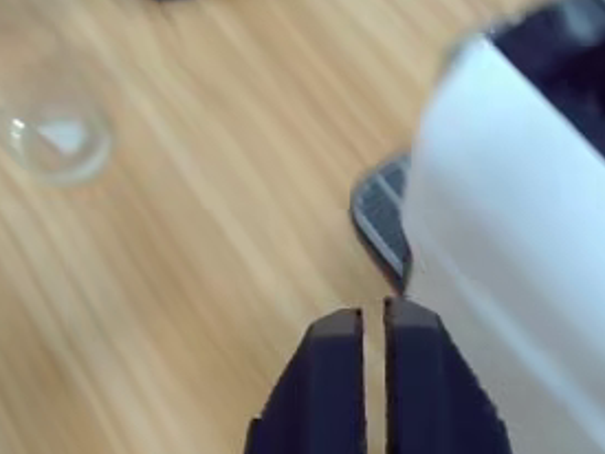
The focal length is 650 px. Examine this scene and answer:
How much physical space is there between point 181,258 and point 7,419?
145 mm

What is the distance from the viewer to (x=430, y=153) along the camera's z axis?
261mm

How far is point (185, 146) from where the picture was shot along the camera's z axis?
49.1 centimetres

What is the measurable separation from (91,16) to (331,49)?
0.606ft

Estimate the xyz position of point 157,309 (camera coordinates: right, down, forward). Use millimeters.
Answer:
(-94, 54, 432)

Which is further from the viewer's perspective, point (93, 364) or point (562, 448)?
point (93, 364)

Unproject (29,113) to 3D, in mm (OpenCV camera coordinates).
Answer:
(-193, -77, 509)

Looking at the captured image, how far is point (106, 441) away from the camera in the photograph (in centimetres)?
39.2

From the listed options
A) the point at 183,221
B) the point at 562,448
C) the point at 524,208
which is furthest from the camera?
the point at 183,221

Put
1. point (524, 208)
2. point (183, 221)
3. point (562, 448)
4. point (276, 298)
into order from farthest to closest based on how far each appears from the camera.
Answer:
point (183, 221) → point (276, 298) → point (562, 448) → point (524, 208)

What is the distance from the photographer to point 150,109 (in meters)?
0.508

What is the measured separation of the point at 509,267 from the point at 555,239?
2.8 centimetres

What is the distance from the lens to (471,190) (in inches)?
9.83

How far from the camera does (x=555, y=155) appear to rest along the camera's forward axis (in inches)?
8.75

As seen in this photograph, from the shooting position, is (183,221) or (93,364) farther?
(183,221)

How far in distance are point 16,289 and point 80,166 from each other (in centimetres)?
9.7

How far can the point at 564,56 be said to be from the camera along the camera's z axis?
23.2cm

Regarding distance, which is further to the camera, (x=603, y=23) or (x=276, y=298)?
(x=276, y=298)

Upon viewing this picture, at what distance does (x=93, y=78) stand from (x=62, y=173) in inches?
3.24

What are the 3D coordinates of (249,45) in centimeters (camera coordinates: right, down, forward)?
(-3.8, -13.4, 53.2)

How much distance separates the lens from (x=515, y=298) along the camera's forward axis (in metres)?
0.254

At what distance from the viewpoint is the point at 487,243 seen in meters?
0.255

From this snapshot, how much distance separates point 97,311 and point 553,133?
1.030 feet
